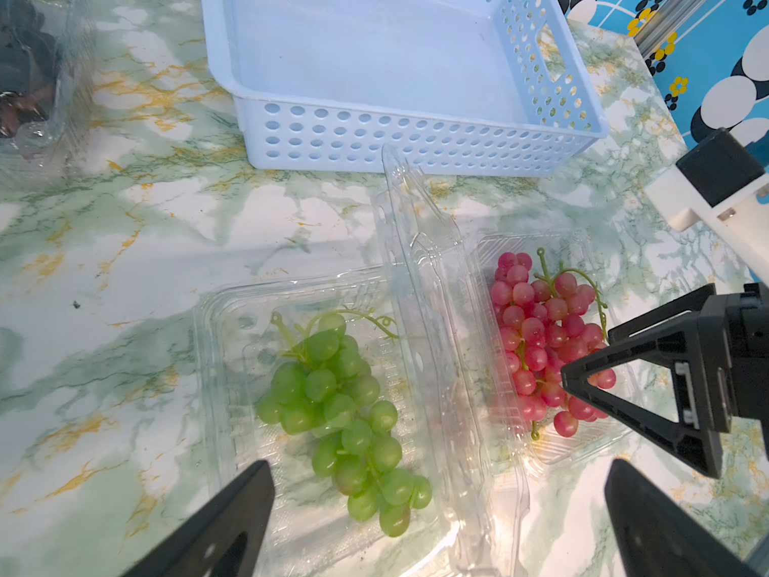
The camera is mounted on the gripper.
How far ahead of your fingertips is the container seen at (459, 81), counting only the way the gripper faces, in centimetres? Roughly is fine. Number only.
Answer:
39
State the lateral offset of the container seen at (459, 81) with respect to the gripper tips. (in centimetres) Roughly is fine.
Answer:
3 right
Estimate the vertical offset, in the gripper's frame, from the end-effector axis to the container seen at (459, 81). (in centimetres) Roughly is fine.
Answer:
11 up
